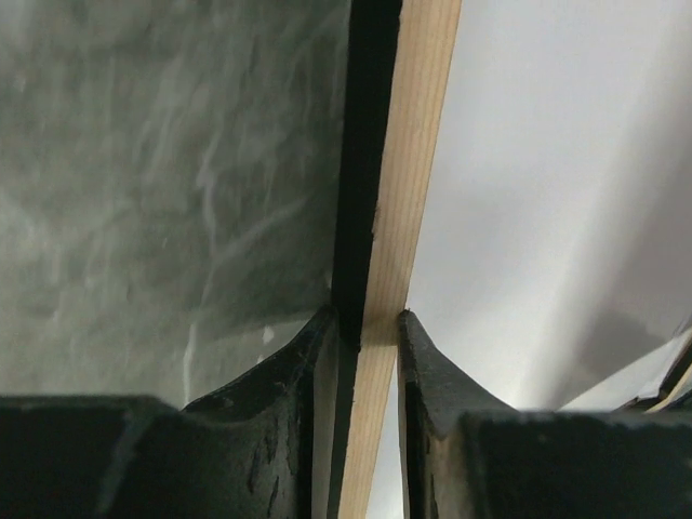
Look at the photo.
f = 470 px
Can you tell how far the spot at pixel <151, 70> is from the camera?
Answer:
The depth is 9.5 centimeters.
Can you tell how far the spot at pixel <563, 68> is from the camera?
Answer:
The depth is 14.4 centimeters.
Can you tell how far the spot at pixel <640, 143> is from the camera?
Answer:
The depth is 18.3 centimeters.
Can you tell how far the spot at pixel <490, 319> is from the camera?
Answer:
The depth is 20.3 centimeters.
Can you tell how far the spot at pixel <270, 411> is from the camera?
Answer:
The depth is 7.1 centimeters.
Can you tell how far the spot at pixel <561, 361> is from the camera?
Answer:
The depth is 26.6 centimeters.
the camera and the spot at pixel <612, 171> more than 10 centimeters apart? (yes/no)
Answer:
Yes
